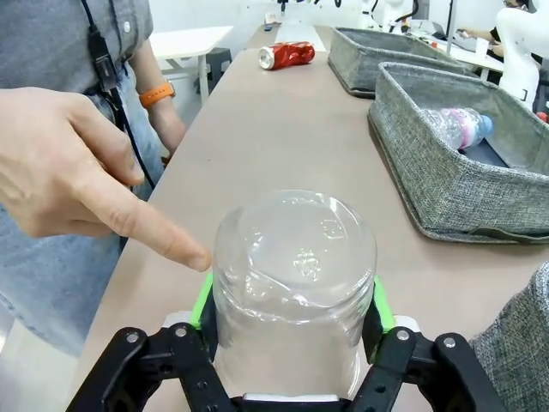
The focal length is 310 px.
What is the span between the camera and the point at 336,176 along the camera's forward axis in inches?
12.63

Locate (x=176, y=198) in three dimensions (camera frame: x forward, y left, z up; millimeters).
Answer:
(292, 99, 13)

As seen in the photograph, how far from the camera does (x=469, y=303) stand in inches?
7.84

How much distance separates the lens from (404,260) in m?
0.234

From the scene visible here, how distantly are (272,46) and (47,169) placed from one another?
58.6cm

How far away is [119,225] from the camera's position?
14.0cm

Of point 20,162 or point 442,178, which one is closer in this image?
point 20,162

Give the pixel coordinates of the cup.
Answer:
[296, 257]

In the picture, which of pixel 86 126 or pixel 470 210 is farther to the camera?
pixel 470 210

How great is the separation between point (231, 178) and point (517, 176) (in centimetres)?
26.5

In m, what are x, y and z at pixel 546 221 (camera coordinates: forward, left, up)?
(0.213, -0.251, -0.009)

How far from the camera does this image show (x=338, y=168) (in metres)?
0.332

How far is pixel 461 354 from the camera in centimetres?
8.5

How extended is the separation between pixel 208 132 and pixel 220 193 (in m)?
0.138

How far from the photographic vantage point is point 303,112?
44.4 cm

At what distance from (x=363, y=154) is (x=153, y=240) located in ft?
0.909

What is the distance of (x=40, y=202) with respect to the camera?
129mm
